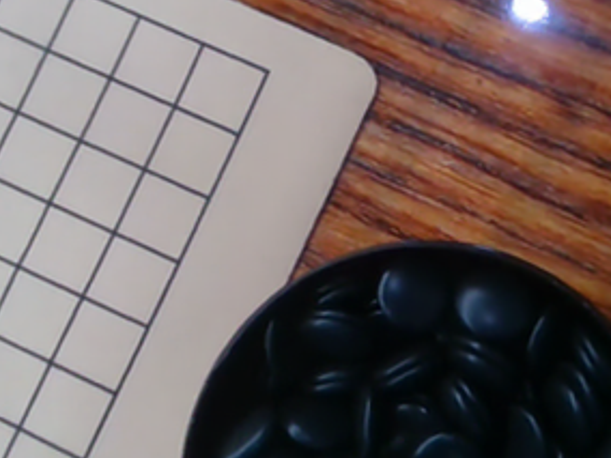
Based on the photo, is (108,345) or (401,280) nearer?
(401,280)

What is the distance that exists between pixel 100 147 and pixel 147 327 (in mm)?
61

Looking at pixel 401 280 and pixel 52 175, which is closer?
pixel 401 280

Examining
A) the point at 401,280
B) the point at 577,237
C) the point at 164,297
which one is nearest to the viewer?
the point at 401,280

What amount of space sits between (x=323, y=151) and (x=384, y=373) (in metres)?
0.084

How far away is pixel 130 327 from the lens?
12.45 inches

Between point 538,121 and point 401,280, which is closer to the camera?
point 401,280

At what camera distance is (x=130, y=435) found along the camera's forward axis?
31.1cm

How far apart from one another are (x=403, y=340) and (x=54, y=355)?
4.79 inches

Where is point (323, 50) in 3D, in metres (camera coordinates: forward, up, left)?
(0.316, 0.058, -0.006)

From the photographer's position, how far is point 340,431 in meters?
0.261

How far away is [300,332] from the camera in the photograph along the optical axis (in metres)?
0.262

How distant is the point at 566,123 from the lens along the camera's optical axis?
29.8cm

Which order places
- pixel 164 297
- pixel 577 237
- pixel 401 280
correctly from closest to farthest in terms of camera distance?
pixel 401 280
pixel 577 237
pixel 164 297

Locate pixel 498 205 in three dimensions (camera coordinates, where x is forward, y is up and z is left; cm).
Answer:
(29.9, 0.7, -6.0)

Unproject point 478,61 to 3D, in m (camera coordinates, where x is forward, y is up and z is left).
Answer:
(0.306, 0.053, -0.055)

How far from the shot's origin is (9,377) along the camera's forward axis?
1.055 ft

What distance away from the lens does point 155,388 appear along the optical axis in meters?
0.312

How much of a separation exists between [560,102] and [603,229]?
0.139 feet

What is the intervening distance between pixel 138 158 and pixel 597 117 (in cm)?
14.7

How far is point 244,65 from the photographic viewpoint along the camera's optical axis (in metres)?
0.321

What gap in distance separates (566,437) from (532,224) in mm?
75

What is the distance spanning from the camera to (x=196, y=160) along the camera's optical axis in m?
0.320
